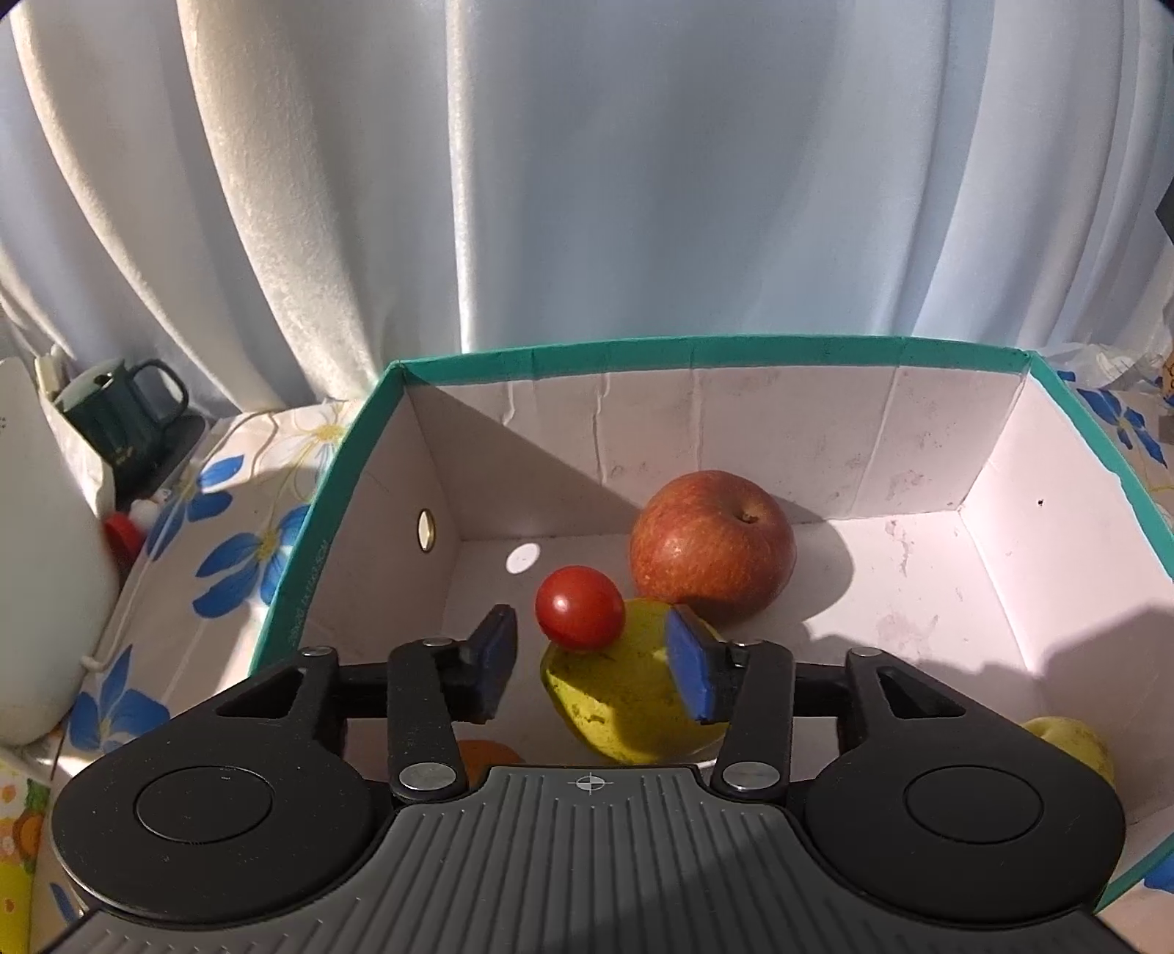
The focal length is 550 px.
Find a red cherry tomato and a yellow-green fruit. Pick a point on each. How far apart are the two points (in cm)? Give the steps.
Red cherry tomato: pixel (577, 604), depth ≈ 14.5 cm
Yellow-green fruit: pixel (617, 697), depth ≈ 15.1 cm
Difference across the image ≈ 3.2 cm
Depth difference = 15.1 - 14.5 = 0.6 cm
Straight-line distance = √(difference across the image² + depth difference²) = √(3.2² + 0.6²) = 3.3 cm
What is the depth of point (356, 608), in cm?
16.3
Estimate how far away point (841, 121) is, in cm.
25.3
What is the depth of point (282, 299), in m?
0.30
